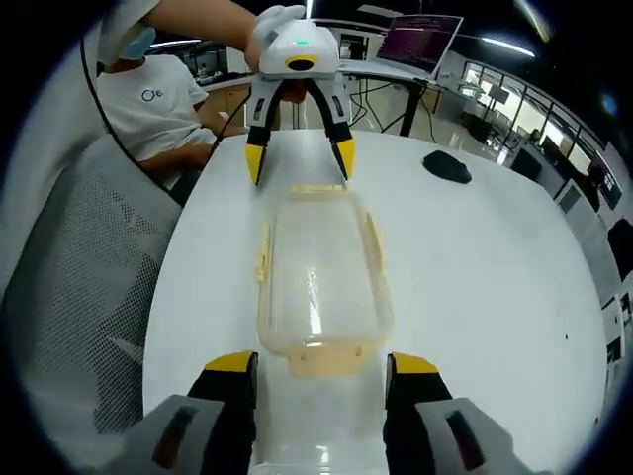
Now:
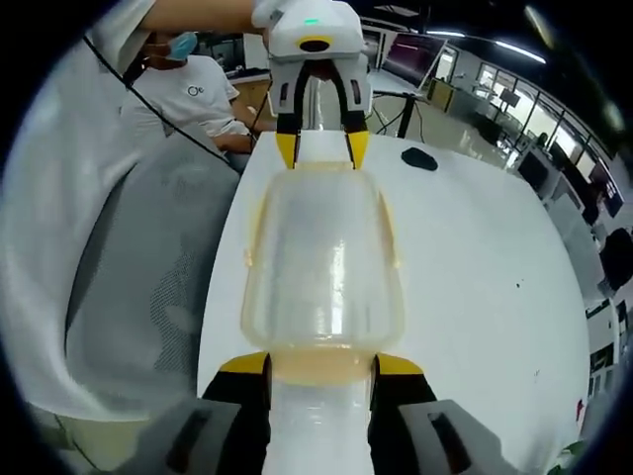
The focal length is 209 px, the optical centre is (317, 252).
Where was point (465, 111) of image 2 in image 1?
[453, 111]
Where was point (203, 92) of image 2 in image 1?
[161, 96]
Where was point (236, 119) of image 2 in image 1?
[203, 126]
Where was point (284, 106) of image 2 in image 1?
moved
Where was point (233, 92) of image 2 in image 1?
[201, 94]
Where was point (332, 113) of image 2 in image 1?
[318, 119]
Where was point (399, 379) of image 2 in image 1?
on the gripper
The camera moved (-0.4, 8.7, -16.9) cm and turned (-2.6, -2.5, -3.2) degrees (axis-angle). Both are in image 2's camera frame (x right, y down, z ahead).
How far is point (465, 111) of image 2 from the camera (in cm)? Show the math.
Match in image 1: (453, 111)
Lens distortion: too large to triangulate
Estimated depth ~ 295.0 cm
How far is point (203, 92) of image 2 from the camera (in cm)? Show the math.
Match in image 1: (161, 96)
Lens distortion: too large to triangulate
Estimated depth ~ 52.5 cm
